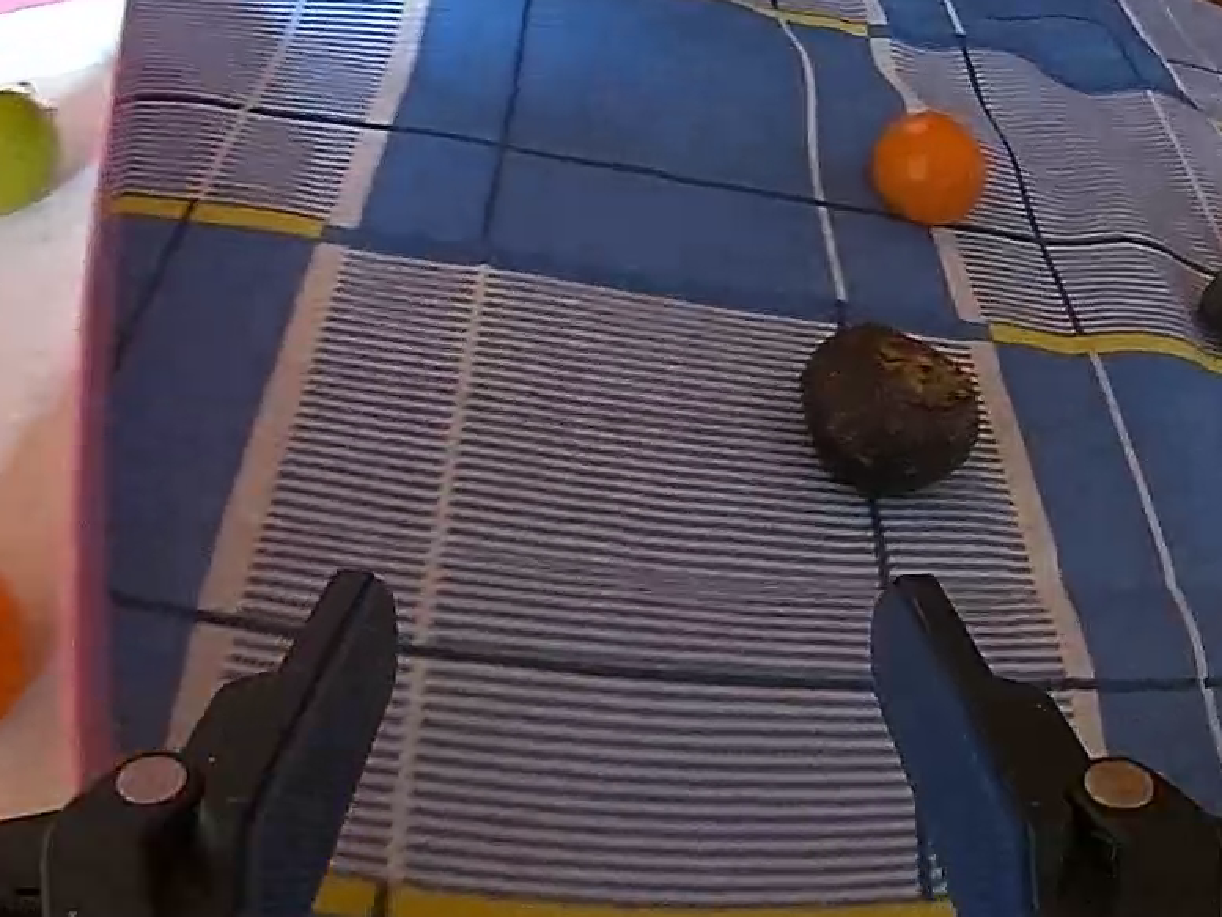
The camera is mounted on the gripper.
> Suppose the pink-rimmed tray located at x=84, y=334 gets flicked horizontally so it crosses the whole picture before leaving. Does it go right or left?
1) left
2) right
2
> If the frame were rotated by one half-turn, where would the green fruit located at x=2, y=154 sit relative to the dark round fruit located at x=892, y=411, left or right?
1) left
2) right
2
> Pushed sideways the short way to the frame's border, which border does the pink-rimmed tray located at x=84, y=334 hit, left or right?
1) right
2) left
2
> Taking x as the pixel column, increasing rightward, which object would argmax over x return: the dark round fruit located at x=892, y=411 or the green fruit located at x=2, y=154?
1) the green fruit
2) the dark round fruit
2
